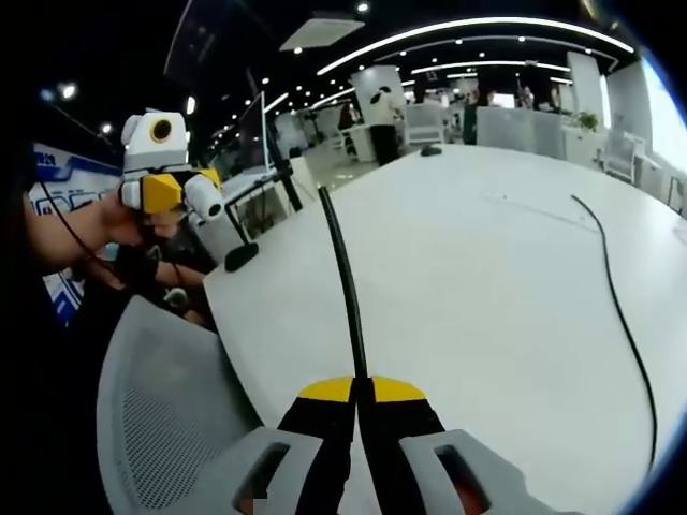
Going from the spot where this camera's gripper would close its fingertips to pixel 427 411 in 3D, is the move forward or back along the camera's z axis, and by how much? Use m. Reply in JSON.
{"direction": "back", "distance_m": 0.059}

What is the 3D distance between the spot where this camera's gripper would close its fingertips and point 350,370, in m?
0.12

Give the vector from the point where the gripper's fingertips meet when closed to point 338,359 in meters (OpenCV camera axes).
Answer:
(-0.021, 0.045, 0.118)

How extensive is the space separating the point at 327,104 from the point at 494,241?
627.4 centimetres

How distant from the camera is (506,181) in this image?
0.49 metres

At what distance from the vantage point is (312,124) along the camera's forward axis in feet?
16.30

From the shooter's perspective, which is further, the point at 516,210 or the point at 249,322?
the point at 516,210

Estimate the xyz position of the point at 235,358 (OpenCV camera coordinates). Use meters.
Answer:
(-0.171, 0.134, 0.278)

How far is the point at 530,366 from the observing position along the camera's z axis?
6.36 inches

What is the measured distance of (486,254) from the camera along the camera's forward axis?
1.006ft

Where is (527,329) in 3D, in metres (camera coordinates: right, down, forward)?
(0.196, 0.071, 0.194)

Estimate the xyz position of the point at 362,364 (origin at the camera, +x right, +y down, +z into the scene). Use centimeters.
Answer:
(0.4, 5.0, 10.9)

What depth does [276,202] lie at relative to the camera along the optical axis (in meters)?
1.96

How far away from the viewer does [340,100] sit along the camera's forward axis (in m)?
4.84

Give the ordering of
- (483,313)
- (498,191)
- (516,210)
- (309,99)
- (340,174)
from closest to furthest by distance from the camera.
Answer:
(483,313), (516,210), (498,191), (340,174), (309,99)

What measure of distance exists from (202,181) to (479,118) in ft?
3.98

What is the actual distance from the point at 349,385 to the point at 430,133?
10.056 ft

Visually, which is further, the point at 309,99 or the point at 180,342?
the point at 309,99

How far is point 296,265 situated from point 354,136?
4.10m

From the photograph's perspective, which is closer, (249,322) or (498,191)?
(249,322)

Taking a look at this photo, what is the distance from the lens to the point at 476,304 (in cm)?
24.8

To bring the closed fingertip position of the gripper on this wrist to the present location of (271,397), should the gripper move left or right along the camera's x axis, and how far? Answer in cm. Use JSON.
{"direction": "left", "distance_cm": 10.0}

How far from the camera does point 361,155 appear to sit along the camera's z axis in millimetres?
3915

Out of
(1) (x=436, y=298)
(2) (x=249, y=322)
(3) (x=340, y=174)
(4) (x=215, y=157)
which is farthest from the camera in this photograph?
(4) (x=215, y=157)

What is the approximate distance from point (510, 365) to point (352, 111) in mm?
5726

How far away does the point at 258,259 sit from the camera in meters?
0.50

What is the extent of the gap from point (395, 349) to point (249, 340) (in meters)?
0.21
